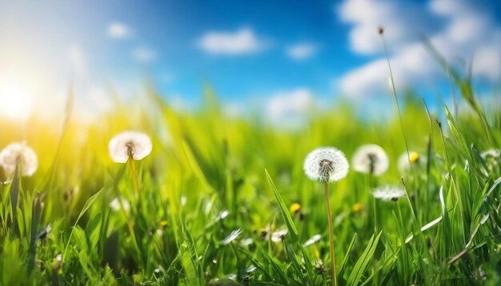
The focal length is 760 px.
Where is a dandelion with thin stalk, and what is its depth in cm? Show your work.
Location: (130, 153)
Edges: (129, 131), (138, 251)
Span in the image = √((138 - 129)² + (251 - 131)²) = 120 px
Physical span ≈ 13.1 cm
Distance from the camera = focal length × physical span / span in the image = 760 × 13.1 / 120 = 83.0 cm
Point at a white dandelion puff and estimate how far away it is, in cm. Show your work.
Location: (326, 164)
Edges: (304, 164), (348, 164)
Span in the image = 348 - 304 = 44 px
Physical span ≈ 4.3 cm
Distance from the camera = focal length × physical span / span in the image = 760 × 4.3 / 44 = 74.3 cm
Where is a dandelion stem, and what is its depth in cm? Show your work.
Location: (134, 174)
Edges: (130, 155), (138, 195)
Span in the image = √((138 - 130)² + (195 - 155)²) = 41 px
Physical span ≈ 4.5 cm
Distance from the camera = focal length × physical span / span in the image = 760 × 4.5 / 41 = 83.4 cm
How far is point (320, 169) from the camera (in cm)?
73.9
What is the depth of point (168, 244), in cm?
87.5
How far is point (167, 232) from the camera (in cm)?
88.1
